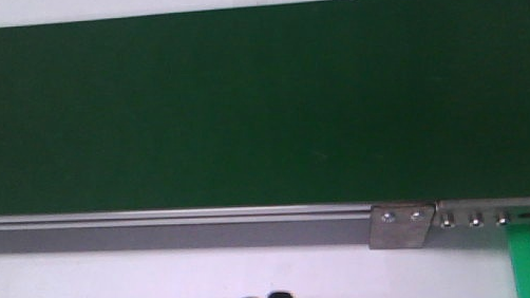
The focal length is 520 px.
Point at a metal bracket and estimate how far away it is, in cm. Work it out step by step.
Location: (399, 226)
Edges: (371, 226), (430, 226)
Apparent size = 430 − 371 = 59 px
Physical size ≈ 3.3 cm
Distance from the camera = focal length × physical size / apparent size = 520 × 3.3 / 59 = 29.1 cm
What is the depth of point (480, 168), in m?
0.281
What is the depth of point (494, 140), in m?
0.287
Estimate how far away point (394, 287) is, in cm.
33.1
